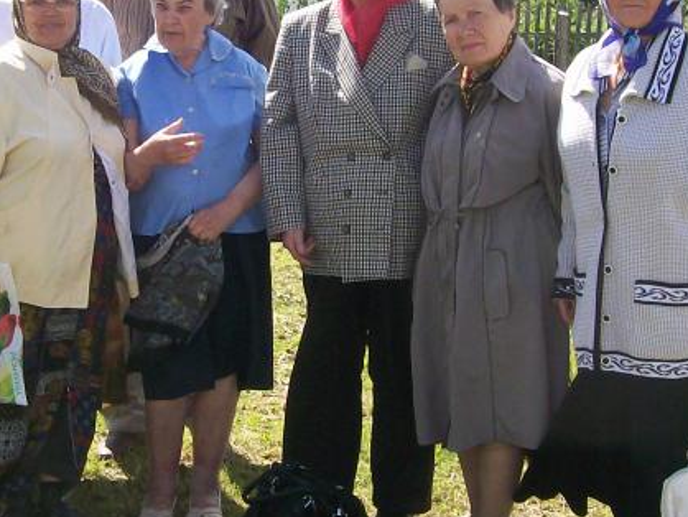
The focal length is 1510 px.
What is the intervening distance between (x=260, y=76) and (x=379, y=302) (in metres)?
0.82

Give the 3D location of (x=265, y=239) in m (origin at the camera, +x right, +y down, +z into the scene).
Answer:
(-0.25, -0.06, 4.79)

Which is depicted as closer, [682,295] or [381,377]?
[682,295]

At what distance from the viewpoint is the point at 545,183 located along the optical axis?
4.37 meters

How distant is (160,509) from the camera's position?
4.84 m

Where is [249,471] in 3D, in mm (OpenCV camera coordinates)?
(-345, 771, 5505)

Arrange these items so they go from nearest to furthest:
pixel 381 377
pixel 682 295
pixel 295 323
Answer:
pixel 682 295 → pixel 381 377 → pixel 295 323

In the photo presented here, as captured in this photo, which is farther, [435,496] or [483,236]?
[435,496]

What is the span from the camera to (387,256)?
4527mm

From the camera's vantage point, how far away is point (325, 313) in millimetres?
4735

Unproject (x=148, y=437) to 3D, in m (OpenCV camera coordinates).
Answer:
(-0.62, 0.56, 4.76)

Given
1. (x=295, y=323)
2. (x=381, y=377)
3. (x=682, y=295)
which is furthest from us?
(x=295, y=323)

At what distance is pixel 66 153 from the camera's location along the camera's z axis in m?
4.40

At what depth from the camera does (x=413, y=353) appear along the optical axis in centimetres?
451

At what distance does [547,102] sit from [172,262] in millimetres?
1221

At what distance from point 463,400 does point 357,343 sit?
512mm

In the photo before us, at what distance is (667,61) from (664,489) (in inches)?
43.5

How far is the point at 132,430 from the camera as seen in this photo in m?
5.72

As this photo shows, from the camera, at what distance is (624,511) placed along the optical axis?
4.22 metres

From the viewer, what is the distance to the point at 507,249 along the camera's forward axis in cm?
432

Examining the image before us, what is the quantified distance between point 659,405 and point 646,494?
0.25 m

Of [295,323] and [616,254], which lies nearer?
[616,254]

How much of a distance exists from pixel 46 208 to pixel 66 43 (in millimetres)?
499
